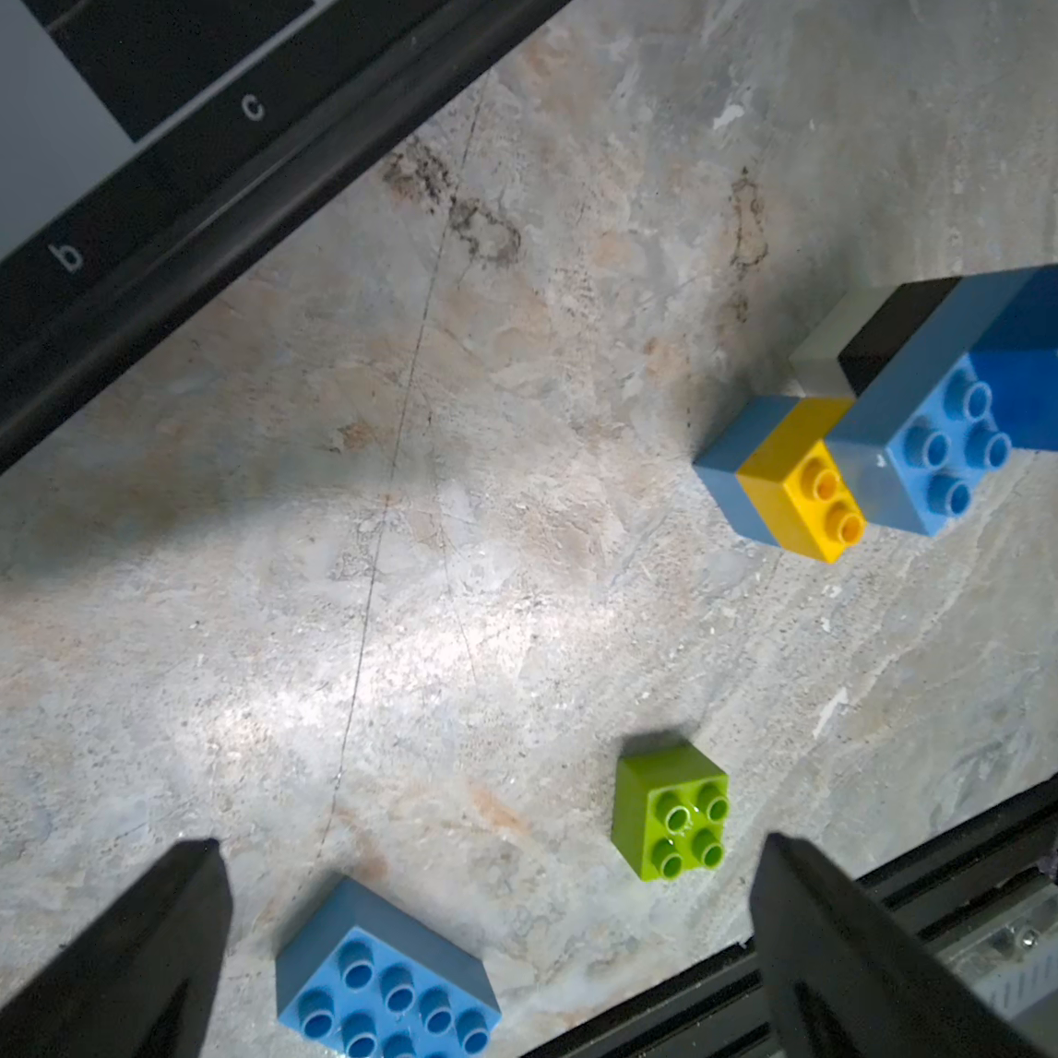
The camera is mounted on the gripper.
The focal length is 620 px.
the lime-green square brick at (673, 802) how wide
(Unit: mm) The true width of the lime-green square brick at (673, 802) is 37 mm.
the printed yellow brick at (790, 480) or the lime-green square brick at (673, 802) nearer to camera Looking at the printed yellow brick at (790, 480) and the lime-green square brick at (673, 802), what sits nearer the lens is the printed yellow brick.
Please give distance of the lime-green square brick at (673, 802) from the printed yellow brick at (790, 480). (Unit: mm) Measured in 3D, the distance from the lime-green square brick at (673, 802) to the printed yellow brick at (790, 480) is 102 mm.
